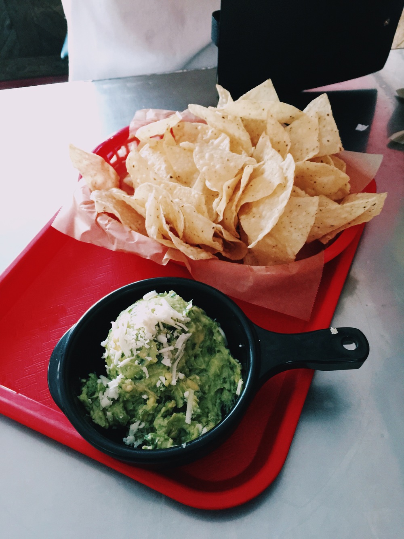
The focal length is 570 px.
Measure the width of the scoop of guacamole from the image. No need to be exact.
Answer:
Approx. 95 millimeters.
Measure the width of the black cast iron skillet from the image. No need to be exact.
Answer:
Approx. 116 millimeters.
Measure the width of the skillet handle from the image. No need to be exact.
Answer:
Approx. 23 millimeters.
What would the pile of tortilla chips measure tip to tip? No need to be exact.
Answer:
Approx. 244 millimeters.
Tell me which of the skillet handle and the pile of tortilla chips sits nearer to the lens.
Answer:
The skillet handle.
I'd like the real length of the black cast iron skillet, please. No need to be exact.
Answer:
Approx. 210 millimeters.
